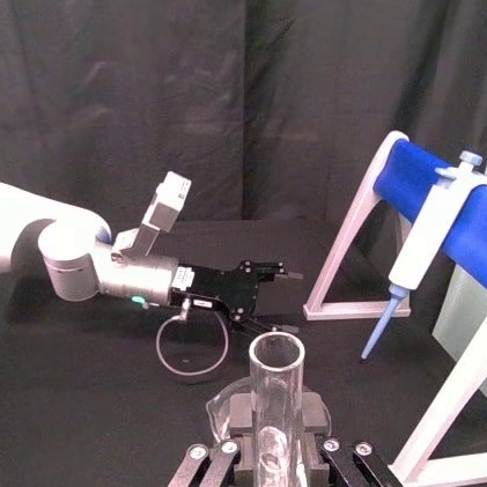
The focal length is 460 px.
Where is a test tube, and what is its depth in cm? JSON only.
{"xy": [277, 352], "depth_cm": 14.2}
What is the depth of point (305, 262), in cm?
82.5
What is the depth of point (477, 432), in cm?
51.2
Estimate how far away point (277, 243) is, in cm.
88.3
